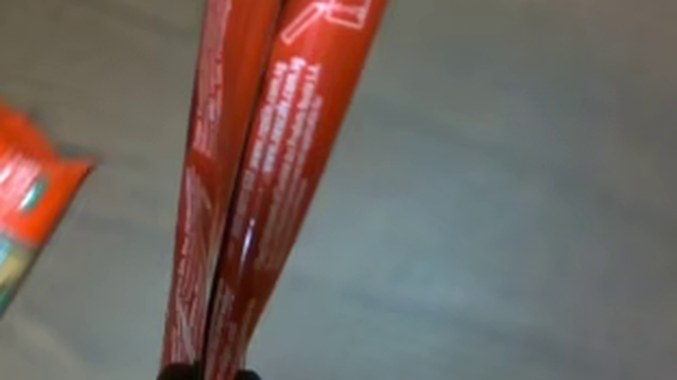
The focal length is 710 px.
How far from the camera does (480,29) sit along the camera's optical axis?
0.462 m

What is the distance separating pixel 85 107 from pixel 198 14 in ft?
0.316

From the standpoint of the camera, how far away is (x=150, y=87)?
1.440 ft

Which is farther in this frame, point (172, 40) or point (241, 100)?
point (172, 40)

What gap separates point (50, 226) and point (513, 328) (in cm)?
27.7

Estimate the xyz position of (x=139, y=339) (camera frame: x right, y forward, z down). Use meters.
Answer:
(-0.117, 0.407, 0.088)

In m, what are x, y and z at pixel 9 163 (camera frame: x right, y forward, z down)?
(-0.191, 0.385, -0.015)

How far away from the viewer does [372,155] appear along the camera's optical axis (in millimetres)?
441

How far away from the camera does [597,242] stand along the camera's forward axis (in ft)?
1.443

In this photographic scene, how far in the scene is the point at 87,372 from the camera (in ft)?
1.319

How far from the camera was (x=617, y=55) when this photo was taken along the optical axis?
46.5 cm

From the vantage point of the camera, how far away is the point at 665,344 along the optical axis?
0.431 meters

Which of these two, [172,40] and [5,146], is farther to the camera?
[172,40]

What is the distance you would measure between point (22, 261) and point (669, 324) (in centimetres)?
37.1

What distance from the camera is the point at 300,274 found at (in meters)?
0.423

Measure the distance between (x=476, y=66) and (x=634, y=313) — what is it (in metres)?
0.168

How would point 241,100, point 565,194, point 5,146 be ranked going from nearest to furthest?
point 241,100
point 5,146
point 565,194

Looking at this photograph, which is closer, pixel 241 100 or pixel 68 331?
pixel 241 100

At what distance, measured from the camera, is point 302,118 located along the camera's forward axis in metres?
0.070

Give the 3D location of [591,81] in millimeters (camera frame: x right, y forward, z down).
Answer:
(152, 460, -68)

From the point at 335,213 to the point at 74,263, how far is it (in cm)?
16.1

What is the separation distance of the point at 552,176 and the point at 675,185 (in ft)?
0.231

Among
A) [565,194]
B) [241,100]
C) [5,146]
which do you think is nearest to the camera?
[241,100]
